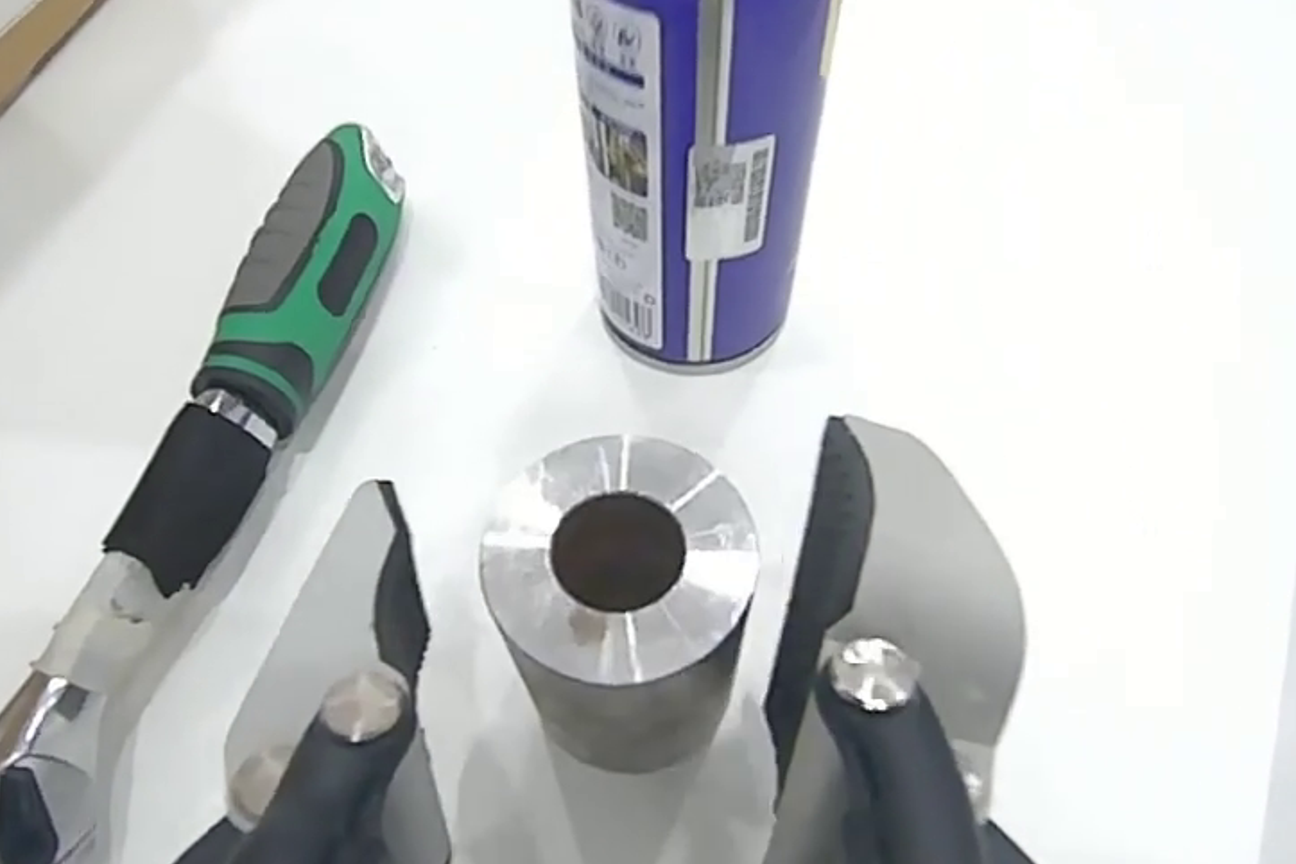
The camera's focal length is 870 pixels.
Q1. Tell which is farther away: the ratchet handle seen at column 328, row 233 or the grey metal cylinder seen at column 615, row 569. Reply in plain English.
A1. The ratchet handle lies farther out.

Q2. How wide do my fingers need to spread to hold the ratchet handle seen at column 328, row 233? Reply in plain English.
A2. I'd say 26mm.

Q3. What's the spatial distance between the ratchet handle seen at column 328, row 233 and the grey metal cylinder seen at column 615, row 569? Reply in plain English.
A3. I get 109mm.

